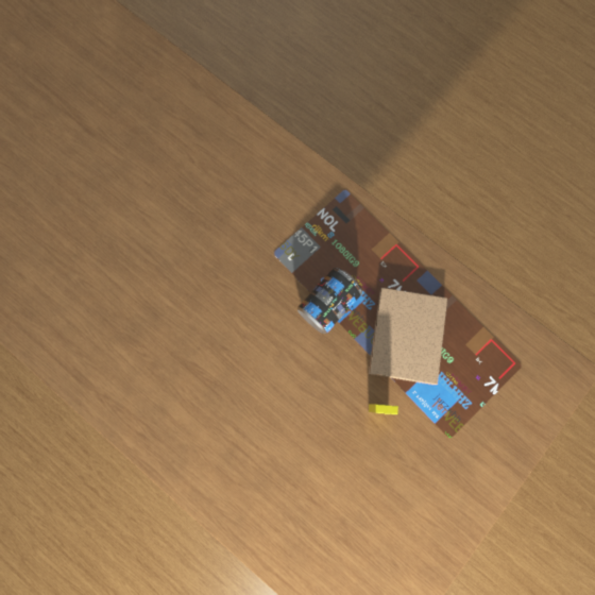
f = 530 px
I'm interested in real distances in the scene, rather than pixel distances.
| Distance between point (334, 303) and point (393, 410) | 21.6 centimetres |
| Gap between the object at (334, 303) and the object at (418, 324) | 3.8 centimetres |
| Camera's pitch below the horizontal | 79° |
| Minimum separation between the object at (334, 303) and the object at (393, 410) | 15.3 centimetres |
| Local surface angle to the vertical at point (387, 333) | 90° |
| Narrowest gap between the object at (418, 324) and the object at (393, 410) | 5.3 centimetres |
